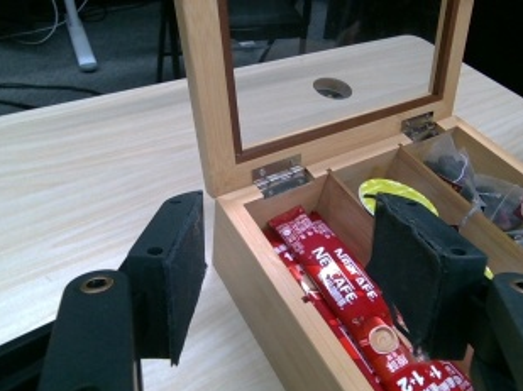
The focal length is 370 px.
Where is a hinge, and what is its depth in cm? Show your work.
Location: (281, 175)
Edge pixels: (276, 163), (286, 190)
Size in pixels = √((286 - 276)² + (190 - 163)²) = 29 px
Real size ≈ 1.9 cm
Distance = focal length × real size / size in pixels = 370 × 1.9 / 29 = 24.2 cm
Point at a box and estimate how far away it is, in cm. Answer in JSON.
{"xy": [334, 139], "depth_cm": 25.4}
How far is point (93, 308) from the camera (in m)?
0.062
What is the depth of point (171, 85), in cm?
42.5
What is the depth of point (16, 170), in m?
0.312
